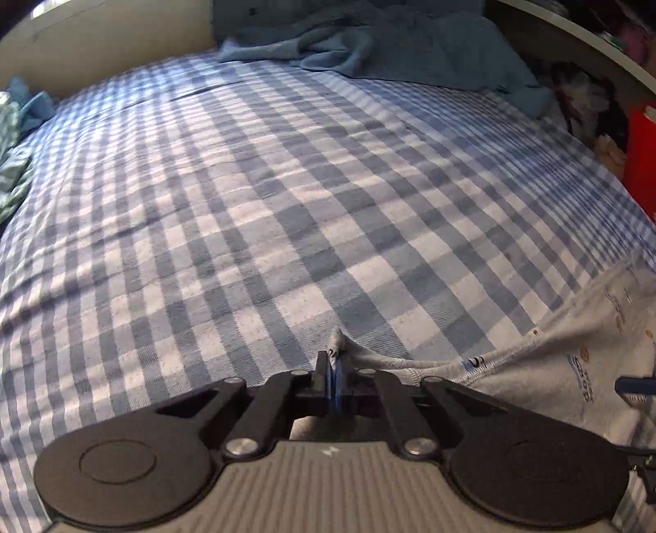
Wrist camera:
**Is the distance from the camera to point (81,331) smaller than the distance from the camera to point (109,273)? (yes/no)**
Yes.

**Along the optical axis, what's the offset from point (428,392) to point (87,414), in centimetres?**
Around 6.4 cm, I think.

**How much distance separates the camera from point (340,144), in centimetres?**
Looks like 34.6 cm.

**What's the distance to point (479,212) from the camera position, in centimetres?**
30.7 cm, roughly.

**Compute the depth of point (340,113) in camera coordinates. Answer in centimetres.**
40.1 cm, roughly.

